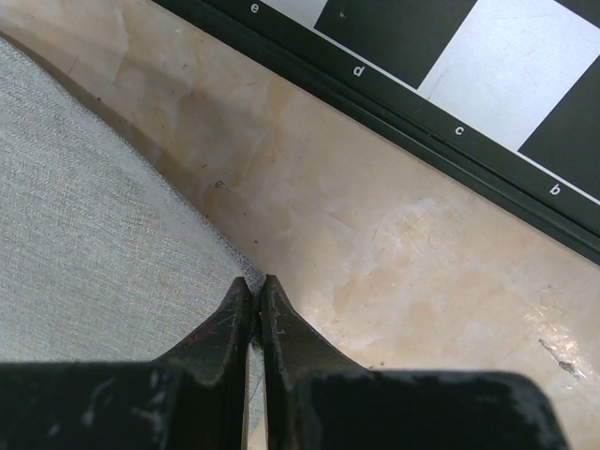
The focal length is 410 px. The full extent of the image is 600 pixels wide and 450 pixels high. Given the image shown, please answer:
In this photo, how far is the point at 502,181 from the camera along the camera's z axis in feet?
0.45

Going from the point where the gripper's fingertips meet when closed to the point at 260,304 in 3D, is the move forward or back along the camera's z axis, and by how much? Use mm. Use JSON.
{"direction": "back", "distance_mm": 33}

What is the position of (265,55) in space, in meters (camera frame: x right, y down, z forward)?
(-0.012, -0.058, 0.139)

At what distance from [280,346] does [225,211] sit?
0.09 meters

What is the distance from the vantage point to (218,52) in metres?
0.14

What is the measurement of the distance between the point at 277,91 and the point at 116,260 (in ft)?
0.35

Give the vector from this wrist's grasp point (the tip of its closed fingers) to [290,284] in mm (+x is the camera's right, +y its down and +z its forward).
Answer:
(11, 5, 30)

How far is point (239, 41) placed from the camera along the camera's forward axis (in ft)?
0.45

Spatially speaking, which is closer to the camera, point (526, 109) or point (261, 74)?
point (526, 109)

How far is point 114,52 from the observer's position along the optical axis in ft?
0.49

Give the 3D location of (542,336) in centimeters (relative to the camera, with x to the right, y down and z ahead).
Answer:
(10.0, 4.6, 17.3)

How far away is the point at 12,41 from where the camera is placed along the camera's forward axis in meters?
0.15

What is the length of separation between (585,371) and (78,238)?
230mm

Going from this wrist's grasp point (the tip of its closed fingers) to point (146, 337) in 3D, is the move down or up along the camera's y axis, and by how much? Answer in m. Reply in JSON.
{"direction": "down", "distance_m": 0.035}

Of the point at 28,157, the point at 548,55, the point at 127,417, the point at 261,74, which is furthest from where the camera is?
the point at 28,157

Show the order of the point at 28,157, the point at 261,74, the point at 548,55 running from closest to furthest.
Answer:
1. the point at 548,55
2. the point at 261,74
3. the point at 28,157

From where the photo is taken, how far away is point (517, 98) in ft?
0.40

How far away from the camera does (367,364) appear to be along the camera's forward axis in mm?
190

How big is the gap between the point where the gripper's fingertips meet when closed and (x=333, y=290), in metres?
0.04

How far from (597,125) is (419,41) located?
56mm

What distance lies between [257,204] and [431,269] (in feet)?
0.25

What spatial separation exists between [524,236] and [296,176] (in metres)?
0.09

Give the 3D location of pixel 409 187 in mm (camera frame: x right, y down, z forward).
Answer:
(41, -14, 156)

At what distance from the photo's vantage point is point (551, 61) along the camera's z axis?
0.382ft

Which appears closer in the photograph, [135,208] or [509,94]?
[509,94]

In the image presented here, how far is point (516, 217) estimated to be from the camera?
15.5 cm

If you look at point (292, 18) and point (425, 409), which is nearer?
point (425, 409)
